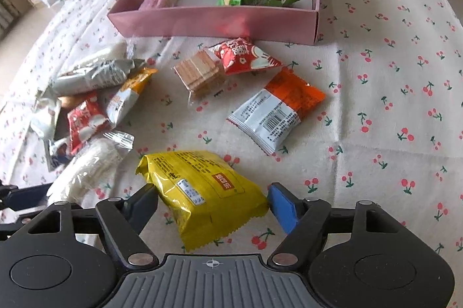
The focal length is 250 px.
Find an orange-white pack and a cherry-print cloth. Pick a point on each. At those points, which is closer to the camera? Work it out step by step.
Orange-white pack: pixel (268, 117), depth ~ 19.8 cm
Cherry-print cloth: pixel (391, 136), depth ~ 17.0 cm
Comparison: 17.0 < 19.8
Answer: cherry-print cloth
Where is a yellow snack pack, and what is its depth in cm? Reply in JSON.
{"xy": [210, 200], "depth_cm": 12.0}
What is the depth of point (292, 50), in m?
0.235
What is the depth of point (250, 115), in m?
0.205
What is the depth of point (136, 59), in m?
0.264
